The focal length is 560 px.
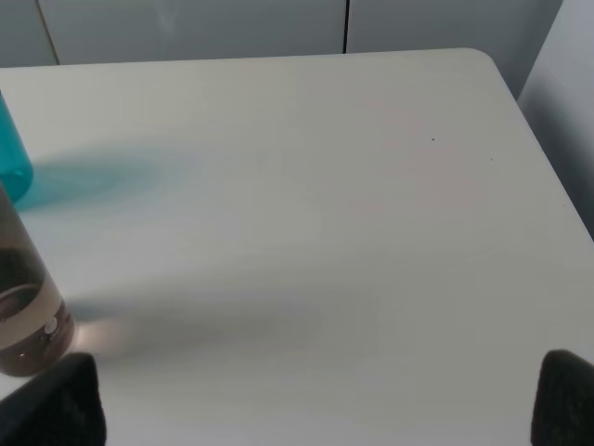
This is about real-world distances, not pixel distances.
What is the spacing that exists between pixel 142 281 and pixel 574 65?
21.91 inches

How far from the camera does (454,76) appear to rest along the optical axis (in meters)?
0.644

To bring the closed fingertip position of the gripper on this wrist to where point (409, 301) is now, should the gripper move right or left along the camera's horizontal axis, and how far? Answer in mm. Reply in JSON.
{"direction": "right", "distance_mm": 84}

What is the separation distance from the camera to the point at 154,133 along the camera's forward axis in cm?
56.4

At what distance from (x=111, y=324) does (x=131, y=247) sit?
0.239 ft

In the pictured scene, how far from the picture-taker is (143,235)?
475 mm

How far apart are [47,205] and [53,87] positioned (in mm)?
177

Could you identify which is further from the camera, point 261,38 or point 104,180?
point 261,38

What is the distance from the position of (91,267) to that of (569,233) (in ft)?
1.315

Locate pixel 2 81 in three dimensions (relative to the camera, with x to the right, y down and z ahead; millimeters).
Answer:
(-317, -152, 611)

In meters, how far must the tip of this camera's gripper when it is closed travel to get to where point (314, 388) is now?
0.284

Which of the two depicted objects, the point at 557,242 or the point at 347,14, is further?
the point at 347,14

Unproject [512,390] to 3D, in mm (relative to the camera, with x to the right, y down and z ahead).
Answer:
(148, 115, 395)

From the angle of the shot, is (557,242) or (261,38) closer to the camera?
(557,242)

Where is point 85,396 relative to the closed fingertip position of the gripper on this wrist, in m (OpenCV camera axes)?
(-0.047, 0.006, 0.000)

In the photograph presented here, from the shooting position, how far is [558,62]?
27.96 inches

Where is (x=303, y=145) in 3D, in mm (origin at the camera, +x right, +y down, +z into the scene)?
(4, -78, 559)

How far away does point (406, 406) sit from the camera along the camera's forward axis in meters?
0.385

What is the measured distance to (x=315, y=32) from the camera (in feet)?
2.464

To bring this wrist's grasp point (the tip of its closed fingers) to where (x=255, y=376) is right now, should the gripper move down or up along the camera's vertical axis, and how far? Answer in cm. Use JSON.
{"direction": "down", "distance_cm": 7.7}

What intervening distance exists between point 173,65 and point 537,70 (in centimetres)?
47.7

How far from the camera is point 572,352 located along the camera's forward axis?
1.358ft

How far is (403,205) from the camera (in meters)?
0.508

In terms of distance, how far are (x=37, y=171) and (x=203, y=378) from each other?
0.877ft

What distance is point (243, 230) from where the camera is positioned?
48.3 centimetres
